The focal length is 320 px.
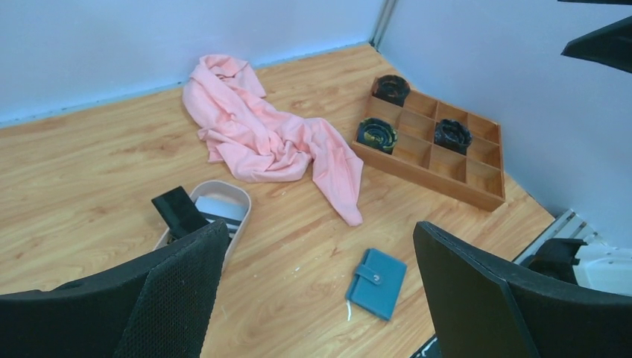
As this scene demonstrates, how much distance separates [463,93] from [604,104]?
0.31 metres

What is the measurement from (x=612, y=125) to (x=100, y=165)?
99.3 cm

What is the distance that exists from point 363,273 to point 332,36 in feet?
2.25

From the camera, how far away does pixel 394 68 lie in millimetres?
956

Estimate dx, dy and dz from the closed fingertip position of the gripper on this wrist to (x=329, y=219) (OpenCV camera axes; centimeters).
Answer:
(1.5, 5.2, 46.3)

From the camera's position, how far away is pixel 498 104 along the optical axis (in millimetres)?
809

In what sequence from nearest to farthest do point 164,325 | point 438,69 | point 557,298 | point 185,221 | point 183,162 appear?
point 557,298
point 164,325
point 185,221
point 183,162
point 438,69

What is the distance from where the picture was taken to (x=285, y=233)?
1.893 feet

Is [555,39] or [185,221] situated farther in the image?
[555,39]

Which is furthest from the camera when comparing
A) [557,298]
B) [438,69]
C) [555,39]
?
[438,69]

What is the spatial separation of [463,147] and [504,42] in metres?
0.27

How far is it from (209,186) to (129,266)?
1.625 feet

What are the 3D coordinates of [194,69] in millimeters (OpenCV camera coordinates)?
(-267, -237, 674)

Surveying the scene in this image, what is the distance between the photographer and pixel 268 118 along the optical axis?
2.251 feet

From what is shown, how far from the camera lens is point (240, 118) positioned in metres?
0.65

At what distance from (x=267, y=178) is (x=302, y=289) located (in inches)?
8.49

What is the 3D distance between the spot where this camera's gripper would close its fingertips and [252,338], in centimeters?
39.7

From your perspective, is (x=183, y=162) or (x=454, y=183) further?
(x=454, y=183)

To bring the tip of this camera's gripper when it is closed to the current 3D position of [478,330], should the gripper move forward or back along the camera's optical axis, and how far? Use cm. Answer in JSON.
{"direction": "back", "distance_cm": 6.2}

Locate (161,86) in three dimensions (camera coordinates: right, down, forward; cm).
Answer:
(-35.8, -21.3, 71.4)

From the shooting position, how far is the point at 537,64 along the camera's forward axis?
704mm

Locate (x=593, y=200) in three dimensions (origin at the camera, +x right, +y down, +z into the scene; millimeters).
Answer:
(620, 41, 725)

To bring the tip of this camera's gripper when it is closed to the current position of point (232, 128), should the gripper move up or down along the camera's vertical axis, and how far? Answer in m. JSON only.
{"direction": "up", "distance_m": 0.125}

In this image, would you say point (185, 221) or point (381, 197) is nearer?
point (185, 221)

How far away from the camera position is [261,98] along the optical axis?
0.75 metres

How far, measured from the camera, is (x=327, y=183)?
643mm

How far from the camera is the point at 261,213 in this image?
58.9 cm
